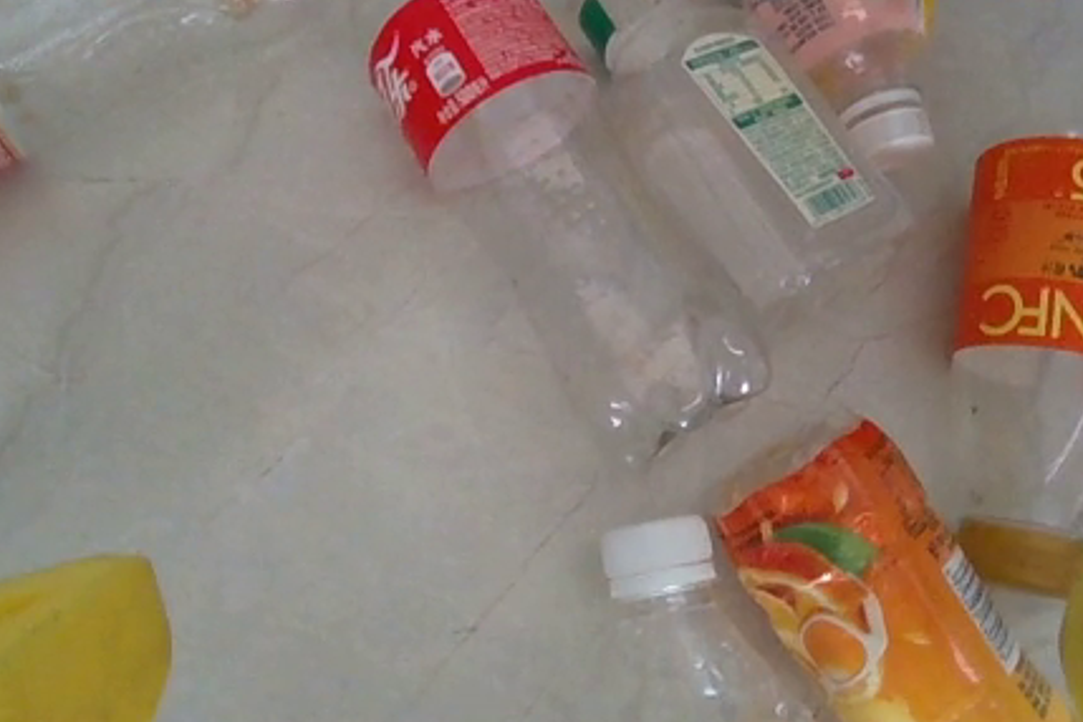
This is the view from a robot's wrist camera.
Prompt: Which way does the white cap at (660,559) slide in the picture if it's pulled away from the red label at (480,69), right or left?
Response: right

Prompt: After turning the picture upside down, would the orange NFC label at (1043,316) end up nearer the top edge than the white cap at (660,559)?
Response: no

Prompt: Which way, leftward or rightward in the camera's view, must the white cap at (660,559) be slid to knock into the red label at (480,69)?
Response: leftward

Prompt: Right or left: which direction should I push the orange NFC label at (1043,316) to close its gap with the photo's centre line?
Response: left

